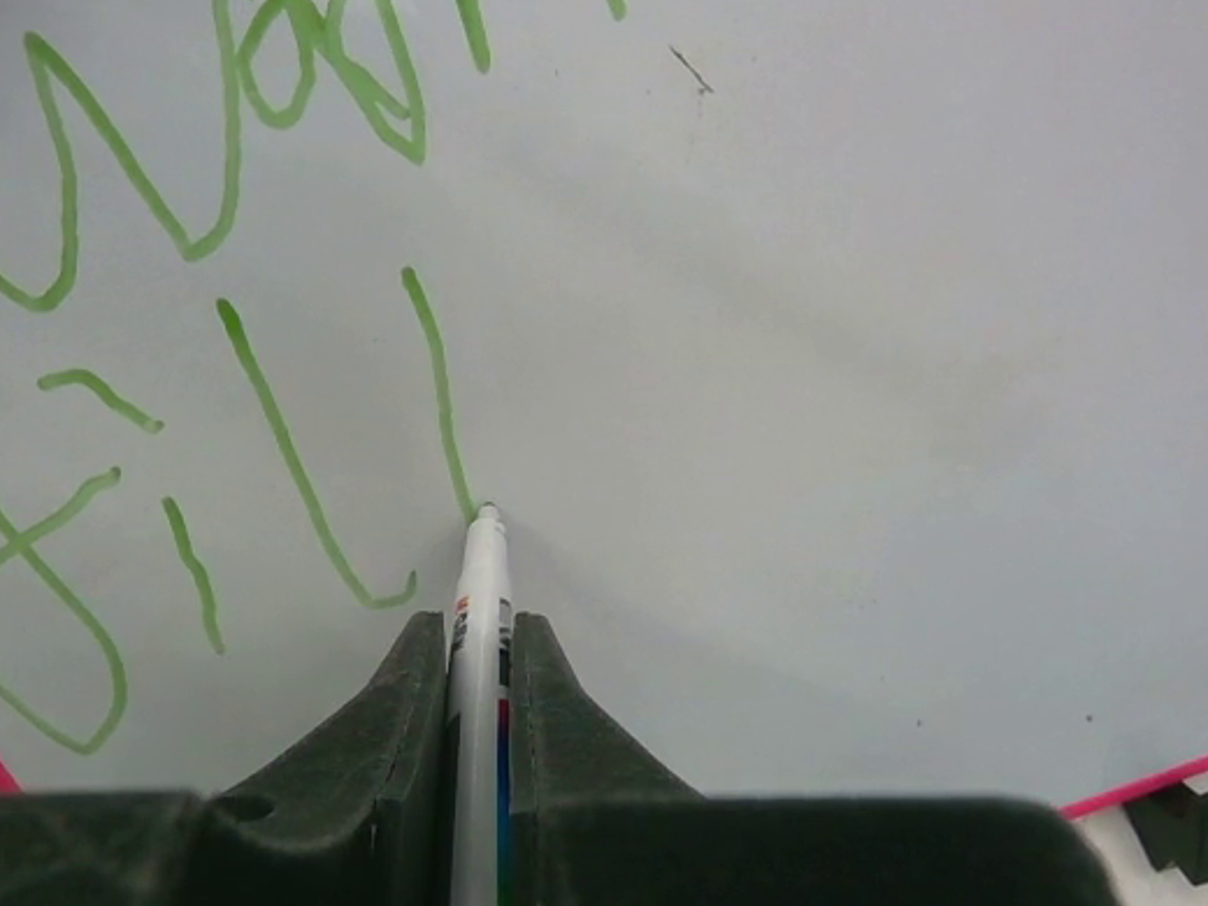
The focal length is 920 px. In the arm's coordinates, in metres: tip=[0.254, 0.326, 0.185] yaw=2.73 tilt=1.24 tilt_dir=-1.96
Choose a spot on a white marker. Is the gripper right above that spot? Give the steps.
White marker: pixel (484, 612)
Where the gripper would land: (487, 639)
Offset right in the image ≈ 0.001 m
Offset up in the image ≈ 0.003 m
Image right, in the arm's axes = (cos(yaw), sin(yaw)) = (cos(2.73), sin(2.73)) = (-0.916, 0.400)
Image up, in the arm's axes = (-sin(yaw), cos(yaw)) = (-0.400, -0.916)
Move = offset right * image right + offset up * image up = 0.001 * (-0.916, 0.400) + 0.003 * (-0.400, -0.916) = (-0.002, -0.002) m
New position = tip + move = (0.254, 0.326) + (-0.002, -0.002) = (0.252, 0.324) m
Distance to move = sqrt((-0.002)^2 + (-0.002)^2) = 0.003 m
Lined up (within 0.02 m)? 0.003 < 0.02, so yes
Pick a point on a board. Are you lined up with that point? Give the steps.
Board: pixel (821, 291)
Where the gripper would land: (487, 639)
Offset right in the image ≈ 0.065 m
Offset up in the image ≈ 0.071 m
Image right, in the arm's axes = (cos(yaw), sin(yaw)) = (cos(2.73), sin(2.73)) = (-0.916, 0.400)
Image up, in the arm's axes = (-sin(yaw), cos(yaw)) = (-0.400, -0.916)
Move = offset right * image right + offset up * image up = 0.065 * (-0.916, 0.400) + 0.071 * (-0.400, -0.916) = (-0.088, -0.039) m
New position = tip + move = (0.254, 0.326) + (-0.088, -0.039) = (0.166, 0.287) m
Distance to move = sqrt((-0.088)^2 + (-0.039)^2) = 0.096 m
Lined up (within 0.02 m)? 0.096 >= 0.02, so no
